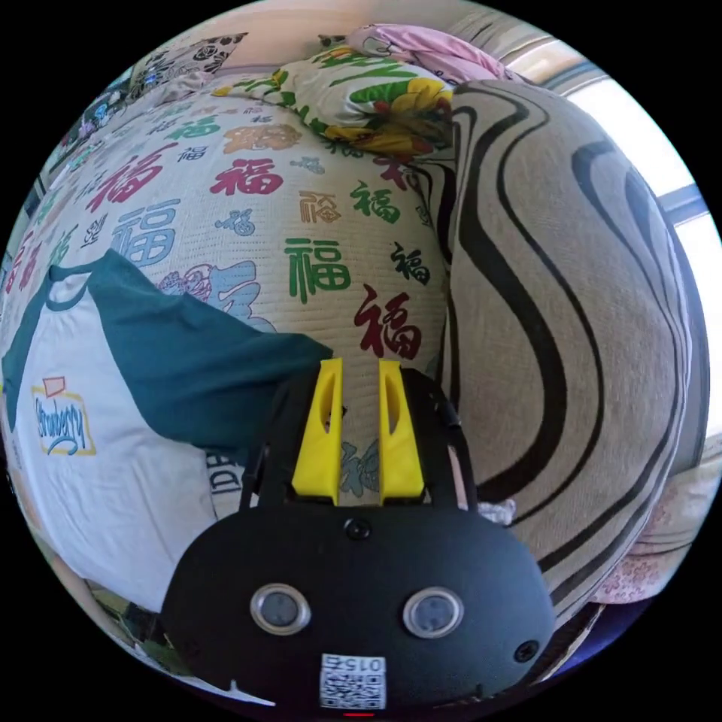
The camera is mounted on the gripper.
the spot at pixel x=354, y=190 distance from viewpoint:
30.1 cm
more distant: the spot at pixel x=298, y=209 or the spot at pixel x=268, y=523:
The spot at pixel x=298, y=209
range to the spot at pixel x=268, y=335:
21.8 cm
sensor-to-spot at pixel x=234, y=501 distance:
18.4 cm
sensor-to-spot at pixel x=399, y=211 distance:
32.9 cm
